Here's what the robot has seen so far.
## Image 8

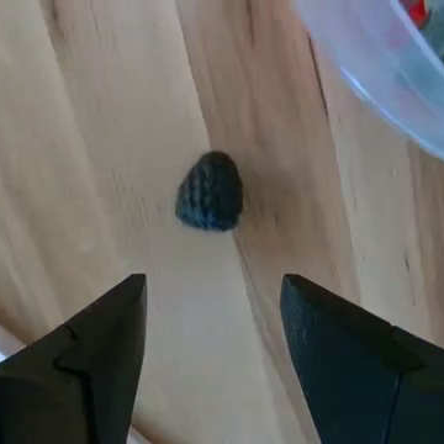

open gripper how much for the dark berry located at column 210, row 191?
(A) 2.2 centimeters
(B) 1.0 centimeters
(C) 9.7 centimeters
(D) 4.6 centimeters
A

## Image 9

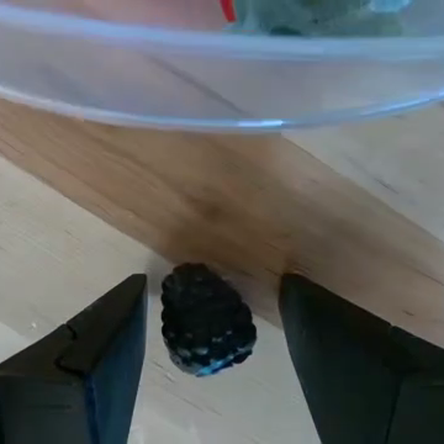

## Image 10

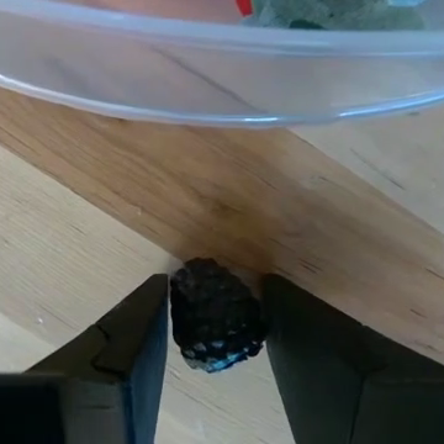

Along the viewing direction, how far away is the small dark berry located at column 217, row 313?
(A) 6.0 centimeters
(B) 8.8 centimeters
B

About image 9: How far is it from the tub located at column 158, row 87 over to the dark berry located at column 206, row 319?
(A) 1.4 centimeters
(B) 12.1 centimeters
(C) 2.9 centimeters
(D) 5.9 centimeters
D

